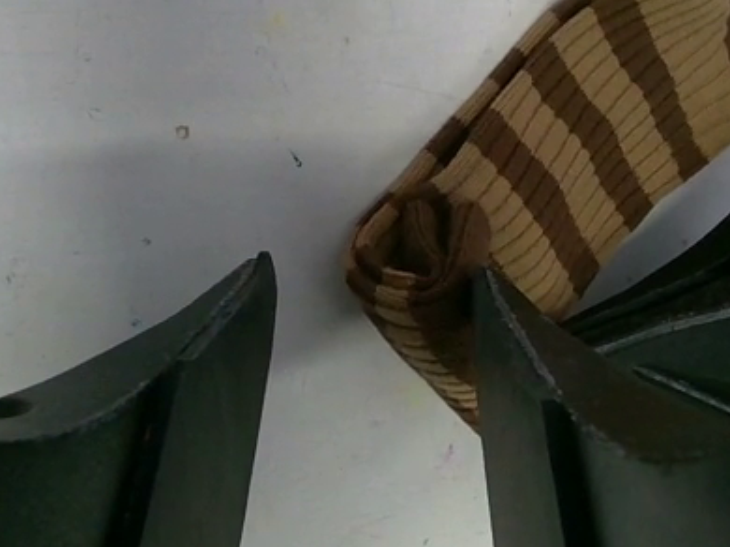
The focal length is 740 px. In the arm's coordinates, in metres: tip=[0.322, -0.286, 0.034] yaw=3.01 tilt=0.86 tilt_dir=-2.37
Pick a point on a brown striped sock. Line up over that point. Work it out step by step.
Brown striped sock: pixel (594, 113)
Going straight down, the gripper lands at: (316, 248)
Gap right in the image ≈ 0.077 m
Gap up in the image ≈ 0.027 m
Image right, in the arm's axes = (cos(yaw), sin(yaw)) = (cos(3.01), sin(3.01)) = (-0.991, 0.131)
Image up, in the arm's axes = (-sin(yaw), cos(yaw)) = (-0.131, -0.991)
Move = gap right × image right + gap up × image up = 0.077 × (-0.991, 0.131) + 0.027 × (-0.131, -0.991) = (-0.080, -0.017) m
New position = tip + move = (0.322, -0.286) + (-0.080, -0.017) = (0.242, -0.303) m
Distance to move = √((-0.080)² + (-0.017)²) = 0.082 m
Already lined up (within 0.02 m)? 0.082 ≥ 0.02, so no
